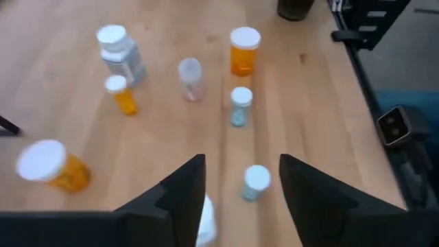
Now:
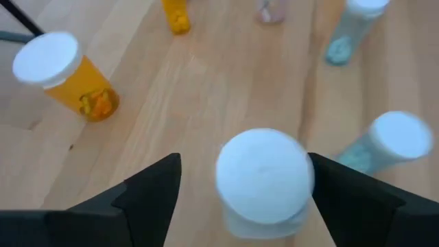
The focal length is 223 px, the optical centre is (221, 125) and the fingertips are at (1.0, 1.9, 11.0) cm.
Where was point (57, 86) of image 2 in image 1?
[54, 179]
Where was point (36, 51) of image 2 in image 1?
[33, 157]
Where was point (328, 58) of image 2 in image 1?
[232, 123]
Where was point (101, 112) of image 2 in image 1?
[78, 185]
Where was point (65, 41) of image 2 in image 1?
[54, 146]
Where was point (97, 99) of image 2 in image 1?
[74, 176]
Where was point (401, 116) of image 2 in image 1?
[258, 168]
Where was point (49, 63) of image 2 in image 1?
[45, 164]
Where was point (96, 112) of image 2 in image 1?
[74, 186]
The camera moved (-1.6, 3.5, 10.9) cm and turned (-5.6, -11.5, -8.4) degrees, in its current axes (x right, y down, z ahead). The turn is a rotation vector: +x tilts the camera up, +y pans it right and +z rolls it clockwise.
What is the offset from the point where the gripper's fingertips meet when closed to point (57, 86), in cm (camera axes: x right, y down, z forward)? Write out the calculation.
Match in image 1: (54, 179)
Lens distortion: small
Corrected for the turn = (54, 179) rotated by (5.6, 11.5, 8.4) degrees = (113, 133)
Shift in x = 113 − 57 = 56 px
Pixels from centre = 113 − 221 = -108 px
Depth = (focal length × move right − pixels from centre × move ahead) ÷ shift = (223 × (-1.6) − (-108) × 10.9) ÷ 56 = (-356.8 − (-1177.2)) ÷ 56 = 820.4 ÷ 56 = 14.7 cm
Right of the camera ≈ -11.0 cm
Down from the camera ≈ -2.6 cm
Offset = (right, down, depth) − fingertips = (-11.0, -2.6, 14.7) − (1.0, 1.9, 11.0) = (-12.0, -4.5, 3.7) cm
If I closed now, would that point be between the fingertips? no
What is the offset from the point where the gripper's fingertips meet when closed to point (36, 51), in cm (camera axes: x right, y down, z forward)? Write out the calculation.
Match in image 1: (33, 157)
Lens distortion: small
Corrected for the turn = (33, 157) rotated by (5.6, 11.5, 8.4) degrees = (99, 111)
Shift in x = 99 − 36 = 63 px
Pixels from centre = 99 − 221 = -122 px
Depth = (focal length × move right − pixels from centre × move ahead) ÷ shift = (223 × (-1.6) − (-122) × 10.9) ÷ 63 = (-356.8 − (-1329.8)) ÷ 63 = 973 ÷ 63 = 15.4 cm
Right of the camera ≈ -12.9 cm
Down from the camera ≈ -5.2 cm
Offset = (right, down, depth) − fingertips = (-12.9, -5.2, 15.4) − (1.0, 1.9, 11.0) = (-13.9, -7.1, 4.4) cm
If I closed now, would that point be between the fingertips? no
